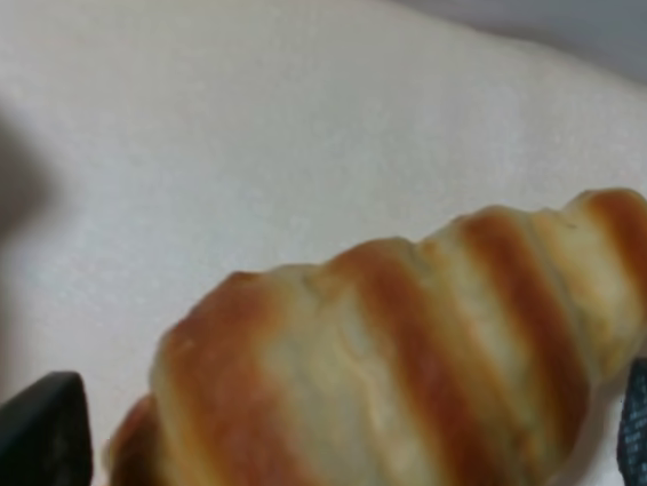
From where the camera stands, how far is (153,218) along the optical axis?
0.582ft

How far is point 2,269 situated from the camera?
6.97 inches

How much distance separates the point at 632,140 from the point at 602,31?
31 mm

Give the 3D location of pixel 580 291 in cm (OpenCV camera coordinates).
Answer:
(4.9, 0.9, 13.3)

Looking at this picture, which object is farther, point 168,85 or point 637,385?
point 168,85

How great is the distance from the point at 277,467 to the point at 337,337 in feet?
0.078

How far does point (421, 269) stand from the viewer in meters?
0.131

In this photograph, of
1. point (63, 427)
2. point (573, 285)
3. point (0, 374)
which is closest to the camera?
point (63, 427)

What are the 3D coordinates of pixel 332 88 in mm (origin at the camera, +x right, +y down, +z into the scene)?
(2, -41, 183)

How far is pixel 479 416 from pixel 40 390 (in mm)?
69

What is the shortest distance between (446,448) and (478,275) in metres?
0.033

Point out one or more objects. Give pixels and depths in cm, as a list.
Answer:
- croissant (410, 364): 11.8 cm

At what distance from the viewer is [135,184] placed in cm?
18.0

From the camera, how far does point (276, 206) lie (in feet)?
0.577

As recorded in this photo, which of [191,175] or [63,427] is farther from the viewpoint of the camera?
[191,175]

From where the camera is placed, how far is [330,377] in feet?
0.383

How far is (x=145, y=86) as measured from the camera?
0.188 m

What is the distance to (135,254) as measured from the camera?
0.575 ft
